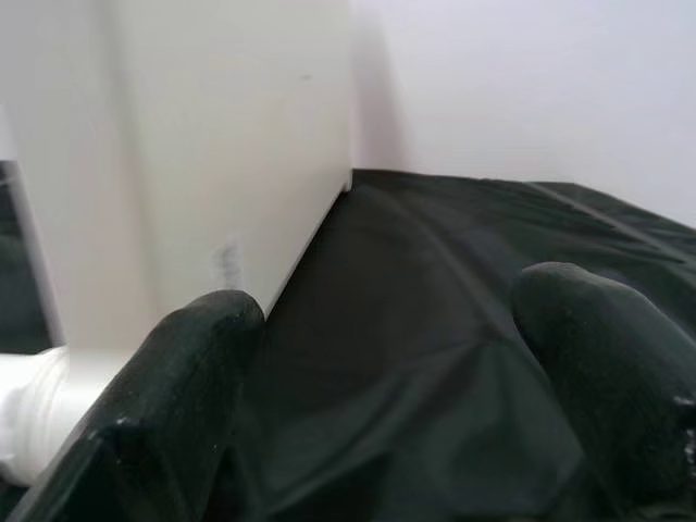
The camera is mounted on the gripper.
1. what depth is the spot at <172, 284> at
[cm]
13.2 centimetres.
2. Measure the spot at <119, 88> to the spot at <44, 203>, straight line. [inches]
1.3 inches.
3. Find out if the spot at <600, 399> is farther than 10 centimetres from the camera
No.
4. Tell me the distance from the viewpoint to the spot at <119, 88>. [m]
0.107 metres.
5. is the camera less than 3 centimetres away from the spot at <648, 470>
No.
